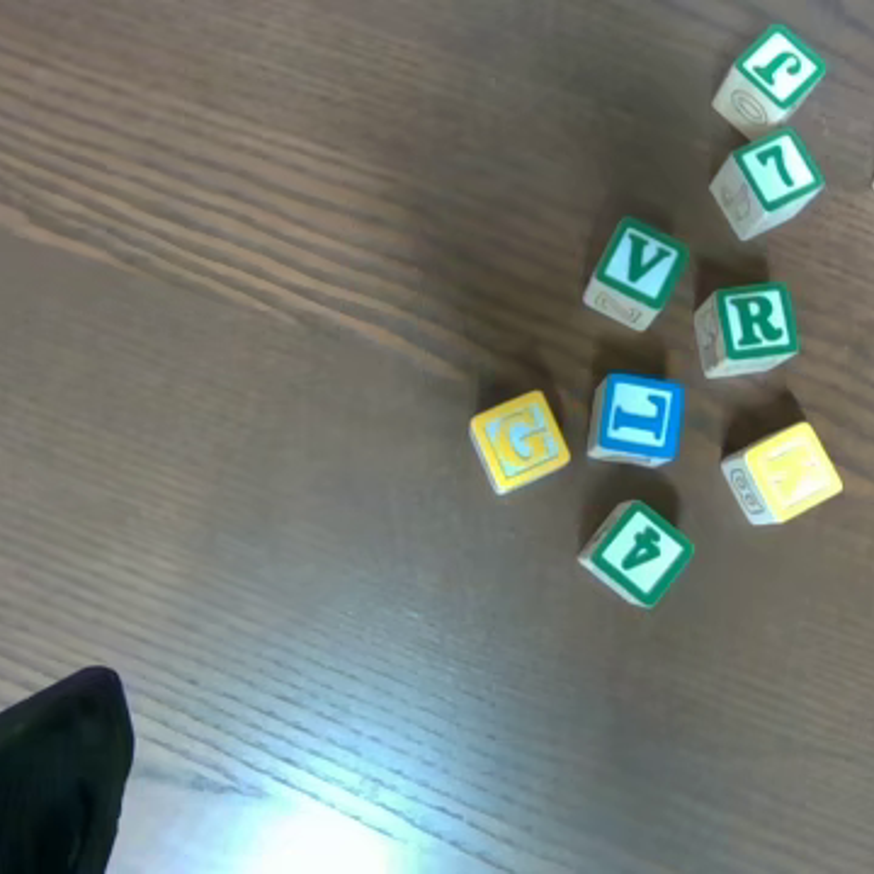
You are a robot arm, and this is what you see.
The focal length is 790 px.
(1) Would you need to add to the cube near column 637, row 554's x-coordinate to reach the centre's x?
Solution: no
(2) To get the cube near column 637, row 554 more centred, should the arm rotate the camera a bit right?
Solution: yes
